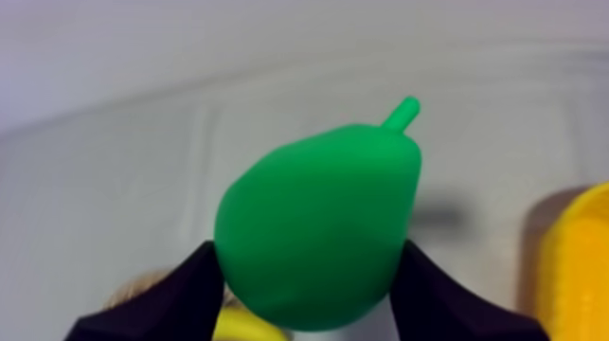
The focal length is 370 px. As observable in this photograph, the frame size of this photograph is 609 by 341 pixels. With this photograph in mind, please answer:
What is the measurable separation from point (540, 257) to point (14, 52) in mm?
739

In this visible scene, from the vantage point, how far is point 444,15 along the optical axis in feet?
1.305

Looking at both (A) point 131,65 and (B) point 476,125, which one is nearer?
(B) point 476,125

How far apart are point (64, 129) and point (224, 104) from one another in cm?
30.7

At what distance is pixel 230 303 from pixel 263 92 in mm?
258

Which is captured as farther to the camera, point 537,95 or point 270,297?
point 537,95

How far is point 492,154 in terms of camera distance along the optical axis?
1.221 ft

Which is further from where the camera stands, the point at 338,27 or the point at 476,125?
the point at 338,27

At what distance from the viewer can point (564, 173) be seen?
34.5 cm

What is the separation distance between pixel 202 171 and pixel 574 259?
0.440 m

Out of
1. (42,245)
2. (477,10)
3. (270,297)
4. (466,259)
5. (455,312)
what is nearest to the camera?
(455,312)

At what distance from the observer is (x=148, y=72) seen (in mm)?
474

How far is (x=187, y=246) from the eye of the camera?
1.333 feet

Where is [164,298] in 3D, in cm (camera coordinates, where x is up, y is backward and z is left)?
(-3.1, -8.2, 3.5)

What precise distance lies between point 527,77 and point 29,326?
2.559ft

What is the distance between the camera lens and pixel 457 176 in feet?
1.224

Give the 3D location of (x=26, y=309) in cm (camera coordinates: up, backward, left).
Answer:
(-21.0, -41.5, 42.6)

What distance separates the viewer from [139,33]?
1.355 feet

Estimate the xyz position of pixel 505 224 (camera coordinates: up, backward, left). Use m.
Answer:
(-0.057, -0.345, -0.211)

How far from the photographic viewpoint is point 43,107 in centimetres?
52.0

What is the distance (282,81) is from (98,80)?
0.927 feet

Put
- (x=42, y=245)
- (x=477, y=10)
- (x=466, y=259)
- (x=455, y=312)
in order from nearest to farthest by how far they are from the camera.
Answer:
(x=455, y=312)
(x=466, y=259)
(x=477, y=10)
(x=42, y=245)

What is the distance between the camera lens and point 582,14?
13.58 inches
